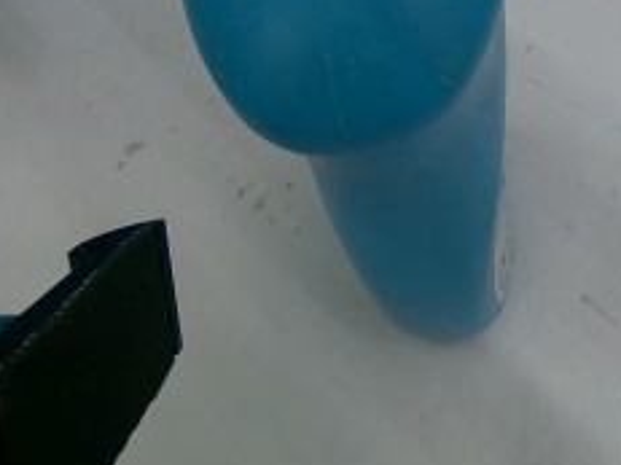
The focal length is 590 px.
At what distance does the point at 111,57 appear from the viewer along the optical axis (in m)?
0.315

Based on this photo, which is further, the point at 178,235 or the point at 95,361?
the point at 178,235

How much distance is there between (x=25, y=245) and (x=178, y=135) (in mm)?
84

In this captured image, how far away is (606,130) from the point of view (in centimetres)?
21.8

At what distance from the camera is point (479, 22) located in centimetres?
7.6

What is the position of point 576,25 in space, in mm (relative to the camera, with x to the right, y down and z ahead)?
(117, -91, 240)

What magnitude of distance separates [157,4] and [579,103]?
22.5 centimetres

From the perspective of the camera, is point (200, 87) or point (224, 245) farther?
point (200, 87)

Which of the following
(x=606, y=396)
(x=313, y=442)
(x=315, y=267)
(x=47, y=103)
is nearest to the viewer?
(x=606, y=396)

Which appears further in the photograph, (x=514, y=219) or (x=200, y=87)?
(x=200, y=87)

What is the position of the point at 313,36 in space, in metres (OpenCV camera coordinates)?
(0.000, -0.026, 0.077)

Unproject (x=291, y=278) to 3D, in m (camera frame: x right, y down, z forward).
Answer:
(-0.007, 0.018, 0.236)

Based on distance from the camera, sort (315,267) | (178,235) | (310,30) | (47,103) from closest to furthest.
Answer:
(310,30) → (315,267) → (178,235) → (47,103)

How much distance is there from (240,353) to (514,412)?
0.338ft

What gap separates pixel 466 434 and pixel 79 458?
0.148 metres

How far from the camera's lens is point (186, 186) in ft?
0.879

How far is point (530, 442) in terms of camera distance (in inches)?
7.38

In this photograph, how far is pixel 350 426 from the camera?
20.8 centimetres

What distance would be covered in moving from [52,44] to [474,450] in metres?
0.297

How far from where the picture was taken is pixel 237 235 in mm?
251

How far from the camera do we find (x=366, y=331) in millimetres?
218

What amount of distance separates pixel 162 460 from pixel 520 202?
0.537 ft

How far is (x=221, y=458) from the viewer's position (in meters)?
0.218
